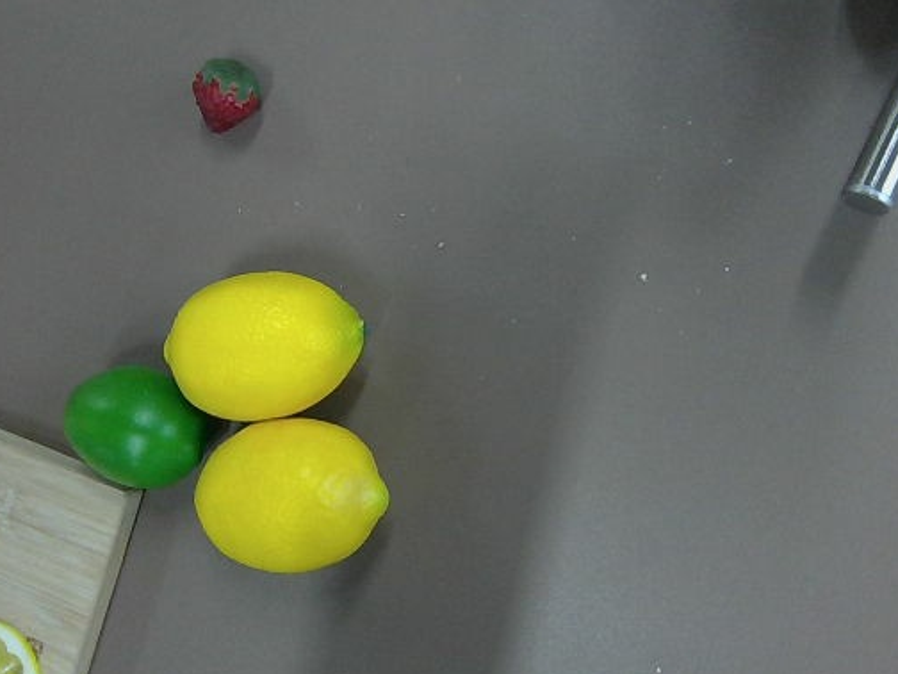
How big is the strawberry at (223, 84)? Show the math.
Actual size: about 3.2 cm
Opposite edges: (212, 59), (240, 121)
Size in pixels = sqrt((240 - 212)^2 + (121 - 59)^2) = 68 px
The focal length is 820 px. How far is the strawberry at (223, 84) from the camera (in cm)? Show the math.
Distance = focal length * actual size / size in pixels = 820 * 3.2 / 68 = 38.6 cm
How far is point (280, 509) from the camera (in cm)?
34.0
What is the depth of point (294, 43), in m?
0.423
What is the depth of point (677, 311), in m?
0.378
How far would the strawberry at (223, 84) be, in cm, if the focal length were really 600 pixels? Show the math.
Distance = focal length * actual size / size in pixels = 600 * 3.2 / 68 = 28.2 cm
